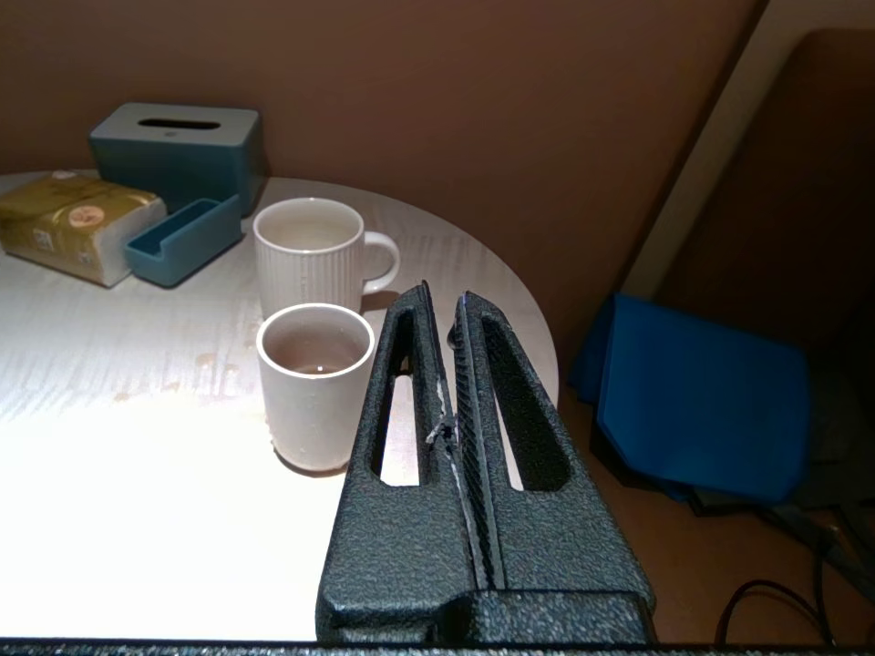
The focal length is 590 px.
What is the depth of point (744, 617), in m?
0.675
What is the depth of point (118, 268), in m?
0.573
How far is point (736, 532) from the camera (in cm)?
75.6
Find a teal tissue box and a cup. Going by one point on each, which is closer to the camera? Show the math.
Teal tissue box: at (180, 151), depth ~ 63.1 cm
Cup: at (306, 224), depth ~ 54.1 cm
Comparison: 54.1 < 63.1
Answer: cup
